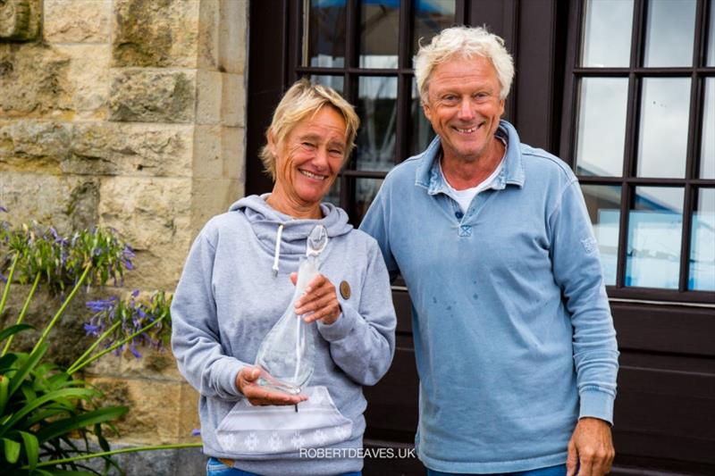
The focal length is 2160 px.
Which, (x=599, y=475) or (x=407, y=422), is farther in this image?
(x=407, y=422)

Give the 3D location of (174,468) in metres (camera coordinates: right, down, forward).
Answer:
(-0.73, 0.92, 8.62)

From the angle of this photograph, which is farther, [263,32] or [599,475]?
[263,32]

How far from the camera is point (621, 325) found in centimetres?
821

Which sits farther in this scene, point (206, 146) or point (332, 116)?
point (206, 146)

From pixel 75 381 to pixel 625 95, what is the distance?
7.87 ft

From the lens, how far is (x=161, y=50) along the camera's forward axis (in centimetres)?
859

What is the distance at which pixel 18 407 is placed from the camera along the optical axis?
309 inches

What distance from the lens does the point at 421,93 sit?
5537 mm

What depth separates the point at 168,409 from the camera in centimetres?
862

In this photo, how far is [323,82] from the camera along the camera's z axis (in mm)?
9187

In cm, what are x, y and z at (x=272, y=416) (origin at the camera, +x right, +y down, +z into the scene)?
(-19, 41, 491)

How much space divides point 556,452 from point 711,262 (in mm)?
3169

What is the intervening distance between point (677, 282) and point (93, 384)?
2405 mm

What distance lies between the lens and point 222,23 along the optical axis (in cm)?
876

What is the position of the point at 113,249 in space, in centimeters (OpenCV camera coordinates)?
(-90, 4, 803)

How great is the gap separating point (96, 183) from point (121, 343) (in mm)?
1100

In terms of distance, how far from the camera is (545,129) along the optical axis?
27.6 feet

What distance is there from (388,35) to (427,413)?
3652 mm

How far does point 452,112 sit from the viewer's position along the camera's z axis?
529 cm

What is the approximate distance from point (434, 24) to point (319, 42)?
0.55 metres
